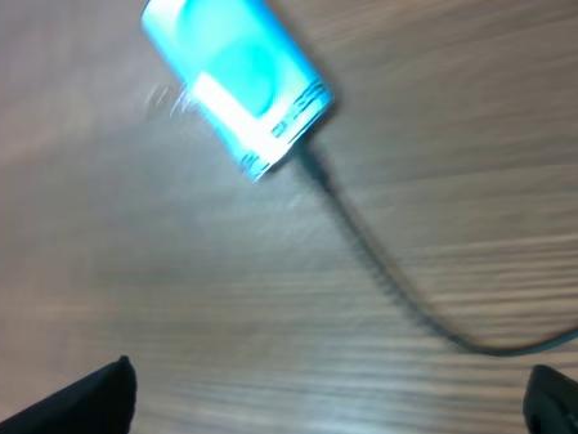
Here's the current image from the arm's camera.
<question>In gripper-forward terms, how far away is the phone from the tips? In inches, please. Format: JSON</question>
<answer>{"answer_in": 7.5}</answer>
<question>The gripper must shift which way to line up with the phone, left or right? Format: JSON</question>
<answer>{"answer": "left"}</answer>
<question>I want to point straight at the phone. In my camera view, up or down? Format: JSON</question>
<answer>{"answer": "up"}</answer>
